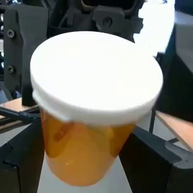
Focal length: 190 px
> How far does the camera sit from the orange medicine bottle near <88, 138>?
Approx. 6 cm
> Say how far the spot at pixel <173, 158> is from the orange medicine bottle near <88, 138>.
Approx. 3 cm
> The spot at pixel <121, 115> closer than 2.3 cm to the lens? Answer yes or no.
No
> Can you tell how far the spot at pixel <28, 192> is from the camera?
Approx. 7 cm
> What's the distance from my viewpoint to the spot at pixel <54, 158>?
Approx. 8 cm
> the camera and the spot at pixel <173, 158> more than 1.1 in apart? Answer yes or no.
Yes
